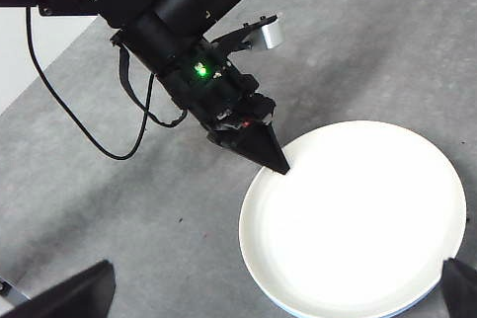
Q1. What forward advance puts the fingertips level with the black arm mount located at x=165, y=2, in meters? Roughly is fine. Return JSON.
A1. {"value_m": 0.27}

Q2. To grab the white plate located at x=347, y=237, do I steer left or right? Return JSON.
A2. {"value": "right"}

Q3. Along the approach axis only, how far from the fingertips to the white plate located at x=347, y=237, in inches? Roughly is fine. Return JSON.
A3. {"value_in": 10}

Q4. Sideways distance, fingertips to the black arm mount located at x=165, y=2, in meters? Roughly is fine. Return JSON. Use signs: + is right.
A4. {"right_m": -0.09}

